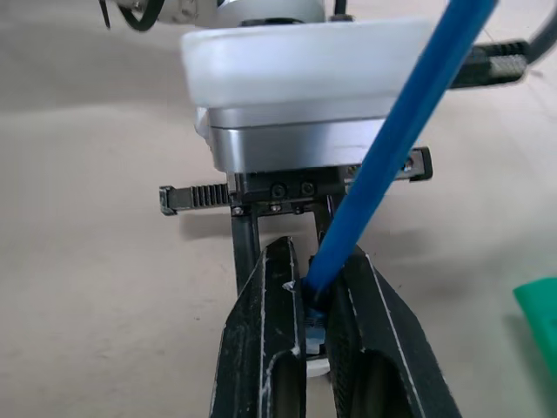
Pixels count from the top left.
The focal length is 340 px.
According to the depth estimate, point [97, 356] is 135 mm from the camera.
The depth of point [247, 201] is 117 mm.
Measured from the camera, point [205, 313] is 146 mm away.
